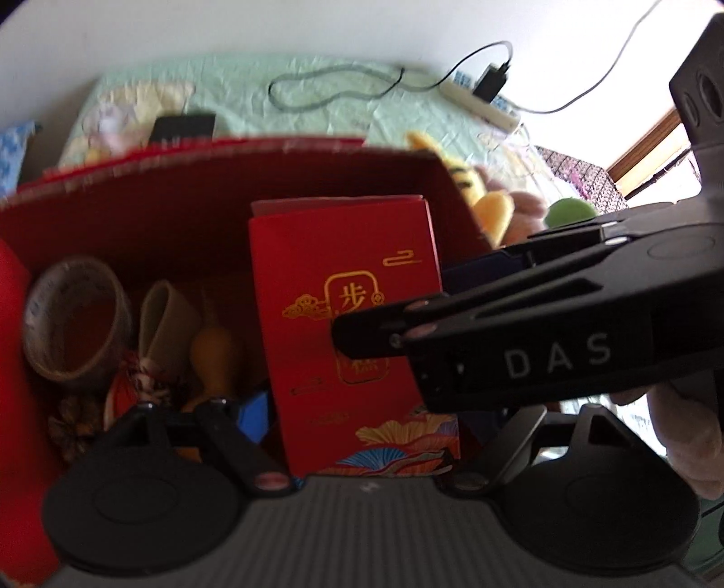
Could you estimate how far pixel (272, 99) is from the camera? Around 35.0 centimeters
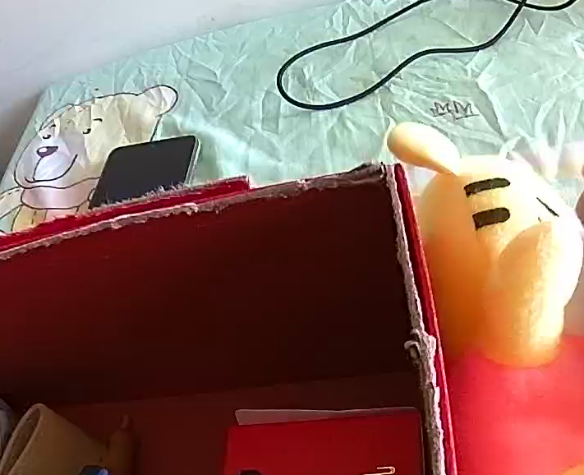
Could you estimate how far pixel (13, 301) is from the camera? Around 23.5 centimeters
